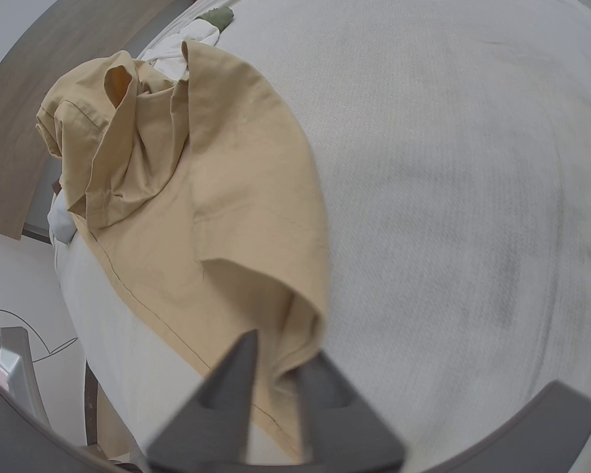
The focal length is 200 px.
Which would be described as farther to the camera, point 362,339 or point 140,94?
point 140,94

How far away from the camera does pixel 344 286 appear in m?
0.093

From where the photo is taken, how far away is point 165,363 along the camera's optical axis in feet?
0.378

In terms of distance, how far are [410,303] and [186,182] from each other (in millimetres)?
169

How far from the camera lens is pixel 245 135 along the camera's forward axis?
0.121 meters

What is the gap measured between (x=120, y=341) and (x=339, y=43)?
34.2 centimetres

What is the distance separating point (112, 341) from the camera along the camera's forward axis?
0.144 meters

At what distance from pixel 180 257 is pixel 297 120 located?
0.421 ft

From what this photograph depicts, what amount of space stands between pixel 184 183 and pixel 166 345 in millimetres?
126

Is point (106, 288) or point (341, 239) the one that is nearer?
point (341, 239)

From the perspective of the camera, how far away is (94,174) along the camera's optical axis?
0.427 feet

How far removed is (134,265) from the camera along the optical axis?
0.481ft

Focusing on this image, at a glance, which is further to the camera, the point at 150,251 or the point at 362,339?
the point at 150,251

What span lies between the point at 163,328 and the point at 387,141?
19.0 centimetres

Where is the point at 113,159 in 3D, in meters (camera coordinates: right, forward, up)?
(-0.168, 0.137, 0.070)

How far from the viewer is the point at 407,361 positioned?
76 millimetres

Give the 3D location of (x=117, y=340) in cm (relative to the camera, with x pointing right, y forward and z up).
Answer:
(-16.7, 14.0, -10.4)

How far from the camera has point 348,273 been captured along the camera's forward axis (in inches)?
3.72

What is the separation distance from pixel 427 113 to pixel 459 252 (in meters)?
0.081

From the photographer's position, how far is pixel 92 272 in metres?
0.188

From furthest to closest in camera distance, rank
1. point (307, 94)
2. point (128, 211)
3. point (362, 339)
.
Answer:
point (128, 211) > point (307, 94) > point (362, 339)

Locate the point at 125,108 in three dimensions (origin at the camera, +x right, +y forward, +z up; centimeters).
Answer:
(-14.1, 11.7, 10.7)

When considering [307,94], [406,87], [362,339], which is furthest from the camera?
[307,94]
